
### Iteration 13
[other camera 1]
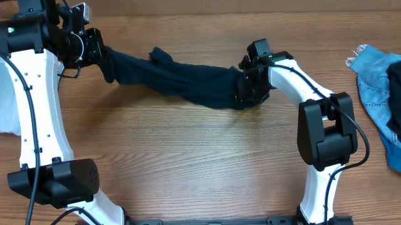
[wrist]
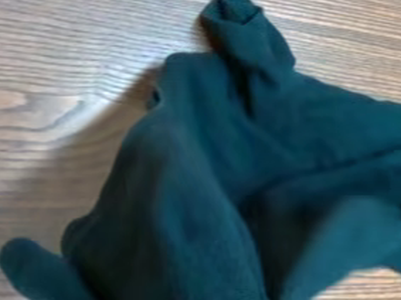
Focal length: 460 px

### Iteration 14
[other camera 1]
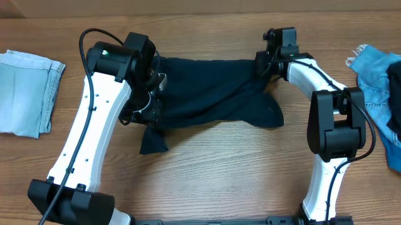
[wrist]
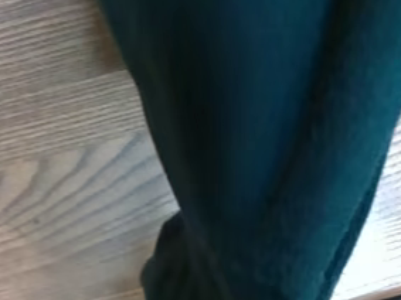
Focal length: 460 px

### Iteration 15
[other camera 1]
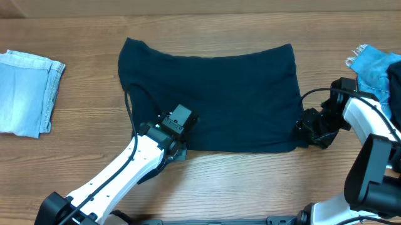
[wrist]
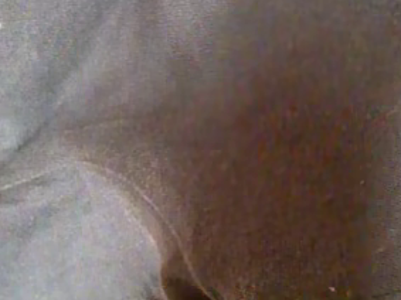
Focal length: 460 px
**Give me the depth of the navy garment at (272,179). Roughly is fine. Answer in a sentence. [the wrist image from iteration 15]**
Relative to the camera, the navy garment at (272,179) sits at a depth of 6 inches.

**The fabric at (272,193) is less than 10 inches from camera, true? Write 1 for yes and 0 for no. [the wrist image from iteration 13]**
0

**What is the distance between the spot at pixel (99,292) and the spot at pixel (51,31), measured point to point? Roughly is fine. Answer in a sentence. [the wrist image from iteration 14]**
Taking depth into account, the spot at pixel (99,292) and the spot at pixel (51,31) are 8 inches apart.

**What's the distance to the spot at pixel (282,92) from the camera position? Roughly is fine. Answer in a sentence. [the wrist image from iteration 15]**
The camera sees the spot at pixel (282,92) at a depth of 6 inches.

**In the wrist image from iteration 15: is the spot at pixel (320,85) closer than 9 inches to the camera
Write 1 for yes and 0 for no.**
1

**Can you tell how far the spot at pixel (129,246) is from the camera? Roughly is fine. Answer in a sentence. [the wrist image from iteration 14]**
The distance from the camera to the spot at pixel (129,246) is 13 inches.

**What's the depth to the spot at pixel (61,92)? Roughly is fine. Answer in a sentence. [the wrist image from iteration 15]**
The distance between the camera and the spot at pixel (61,92) comes out to 6 inches.

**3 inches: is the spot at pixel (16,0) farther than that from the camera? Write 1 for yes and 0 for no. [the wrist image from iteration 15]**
1

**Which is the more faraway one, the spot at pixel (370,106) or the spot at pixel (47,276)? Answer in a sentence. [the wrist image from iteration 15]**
Ranking the spot at pixel (370,106) and the spot at pixel (47,276) by depth, the farther comes out as the spot at pixel (47,276).

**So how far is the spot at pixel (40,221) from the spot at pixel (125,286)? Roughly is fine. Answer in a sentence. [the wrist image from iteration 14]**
The vector from the spot at pixel (40,221) to the spot at pixel (125,286) has a length of 3 inches.

